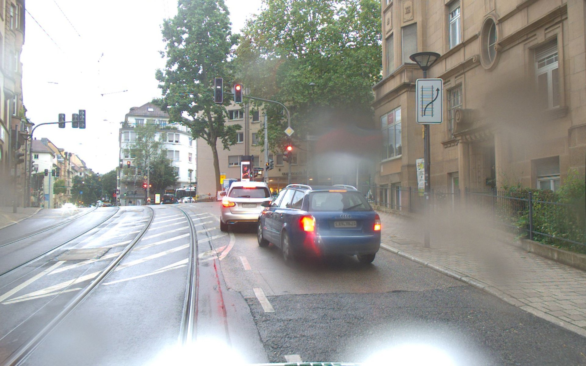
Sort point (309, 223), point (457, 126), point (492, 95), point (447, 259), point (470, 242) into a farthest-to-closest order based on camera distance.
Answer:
point (457, 126)
point (492, 95)
point (470, 242)
point (447, 259)
point (309, 223)

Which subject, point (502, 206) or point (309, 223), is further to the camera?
point (502, 206)

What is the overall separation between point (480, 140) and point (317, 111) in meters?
38.8

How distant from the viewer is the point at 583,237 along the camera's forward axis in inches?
358

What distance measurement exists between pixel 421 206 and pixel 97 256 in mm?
13659

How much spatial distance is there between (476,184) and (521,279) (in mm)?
10003

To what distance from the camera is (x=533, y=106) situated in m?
14.6

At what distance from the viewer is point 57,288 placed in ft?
23.7

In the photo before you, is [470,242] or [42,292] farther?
[470,242]

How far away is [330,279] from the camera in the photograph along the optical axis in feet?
26.2

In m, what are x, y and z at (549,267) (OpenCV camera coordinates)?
(4.48, 1.50, 8.79)

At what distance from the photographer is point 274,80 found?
171 ft

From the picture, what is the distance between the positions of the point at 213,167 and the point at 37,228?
51.1 metres

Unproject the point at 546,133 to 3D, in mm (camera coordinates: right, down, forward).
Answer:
(7065, -1273, 14024)

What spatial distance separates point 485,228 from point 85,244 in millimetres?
10345

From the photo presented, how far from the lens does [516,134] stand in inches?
598

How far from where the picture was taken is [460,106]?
19047mm

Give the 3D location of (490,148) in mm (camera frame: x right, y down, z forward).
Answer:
(6761, -1051, 17282)

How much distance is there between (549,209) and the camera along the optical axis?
1181 cm

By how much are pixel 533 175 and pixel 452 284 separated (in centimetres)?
837

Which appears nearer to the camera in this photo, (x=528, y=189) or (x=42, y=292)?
(x=42, y=292)

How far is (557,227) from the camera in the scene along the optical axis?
10.0 m

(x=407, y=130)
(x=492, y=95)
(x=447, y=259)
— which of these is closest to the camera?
(x=447, y=259)
